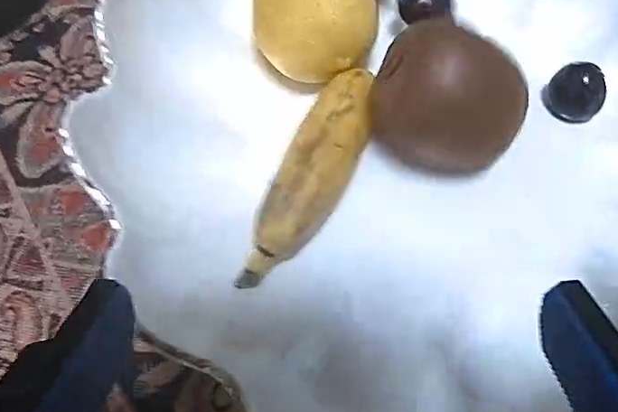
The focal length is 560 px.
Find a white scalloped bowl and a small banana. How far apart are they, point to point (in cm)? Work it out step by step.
White scalloped bowl: pixel (390, 350), depth ≈ 19.0 cm
Small banana: pixel (325, 150), depth ≈ 20.4 cm
Gap across the image ≈ 7.6 cm
Depth gap = 20.4 − 19.0 = 1.4 cm
Distance = √(gap across the image² + depth gap²) = √(7.6² + 1.4²) = 7.7 cm
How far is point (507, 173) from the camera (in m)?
0.24
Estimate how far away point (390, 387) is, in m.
0.17
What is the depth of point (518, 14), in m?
0.28
